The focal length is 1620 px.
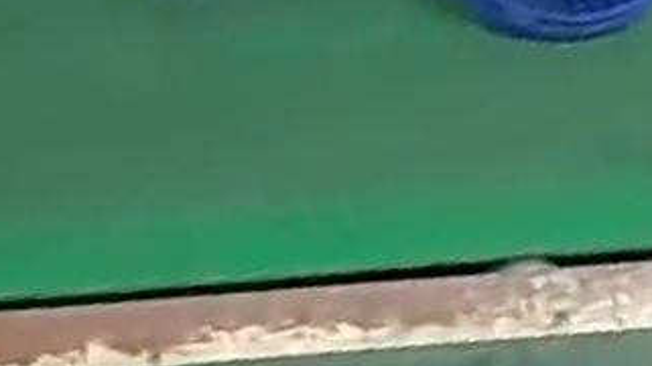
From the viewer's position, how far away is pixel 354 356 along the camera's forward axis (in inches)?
18.23

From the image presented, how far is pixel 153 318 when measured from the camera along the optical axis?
0.477m

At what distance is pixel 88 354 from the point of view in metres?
0.468

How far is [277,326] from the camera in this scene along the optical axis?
18.82 inches

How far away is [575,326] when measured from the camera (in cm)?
48.1

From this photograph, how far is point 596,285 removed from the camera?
1.618ft

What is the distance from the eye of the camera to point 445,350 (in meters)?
0.464

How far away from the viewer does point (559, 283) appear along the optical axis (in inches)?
19.40

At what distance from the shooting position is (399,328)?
0.478m

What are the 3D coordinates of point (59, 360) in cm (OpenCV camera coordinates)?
(-7.7, 5.1, 46.5)
